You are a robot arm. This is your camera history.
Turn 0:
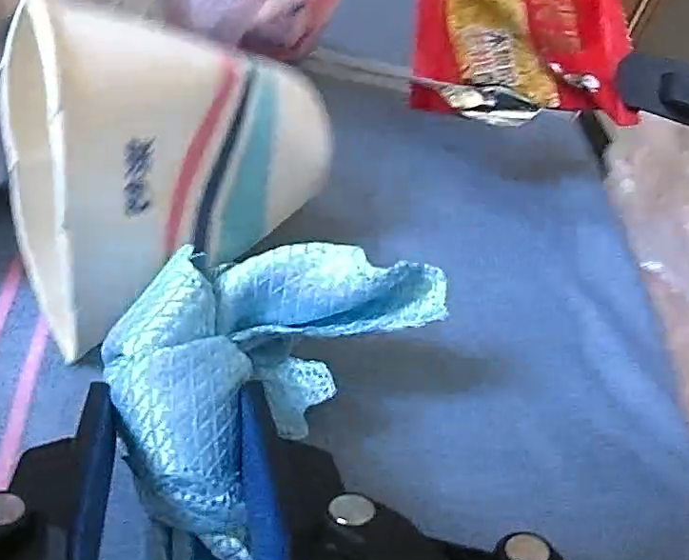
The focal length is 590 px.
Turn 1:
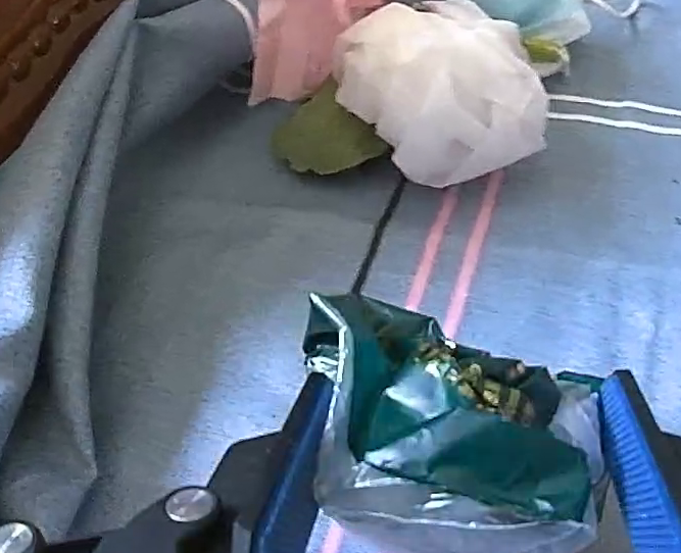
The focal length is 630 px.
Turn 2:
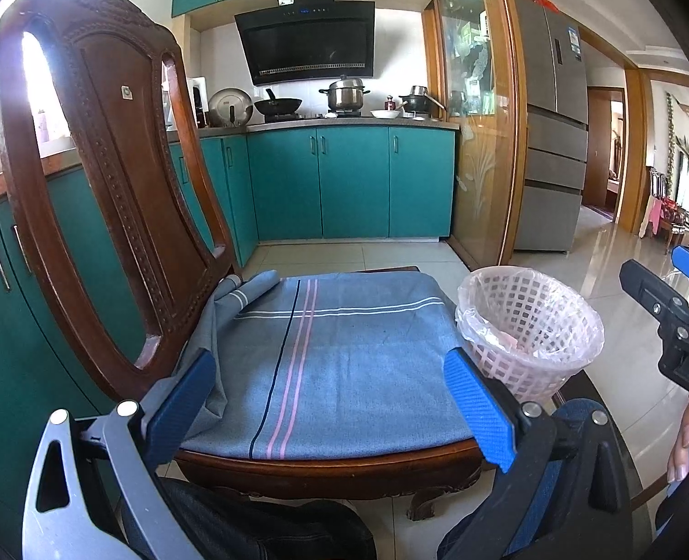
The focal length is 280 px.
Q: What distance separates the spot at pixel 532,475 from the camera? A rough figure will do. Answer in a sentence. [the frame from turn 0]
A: It's about 7 in away.
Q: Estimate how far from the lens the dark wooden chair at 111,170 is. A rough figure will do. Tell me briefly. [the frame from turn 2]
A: Somewhere near 9 in.
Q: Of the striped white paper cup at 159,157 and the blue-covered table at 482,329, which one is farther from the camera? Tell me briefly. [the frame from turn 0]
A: The blue-covered table.
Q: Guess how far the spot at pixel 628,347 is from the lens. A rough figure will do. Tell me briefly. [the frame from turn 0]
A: Close to 9 in.
